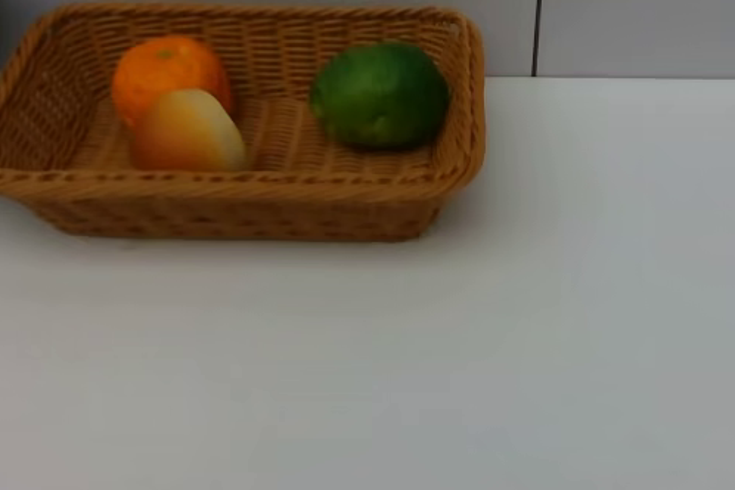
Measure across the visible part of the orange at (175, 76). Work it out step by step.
True size ~ 6.8 cm
Edge pixels: (112, 86), (223, 70)
Apparent size = sqrt((223 - 112)**2 + (86 - 70)**2) = 112 px
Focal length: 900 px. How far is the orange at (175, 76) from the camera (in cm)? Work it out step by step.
Depth = focal length * true size / apparent size = 900 * 6.8 / 112 = 54.6 cm
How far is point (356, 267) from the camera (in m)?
0.530
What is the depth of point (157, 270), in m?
0.525
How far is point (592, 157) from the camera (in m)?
0.605
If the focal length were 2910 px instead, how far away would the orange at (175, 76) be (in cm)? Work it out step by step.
Depth = focal length * true size / apparent size = 2910 * 6.8 / 112 = 176.7 cm
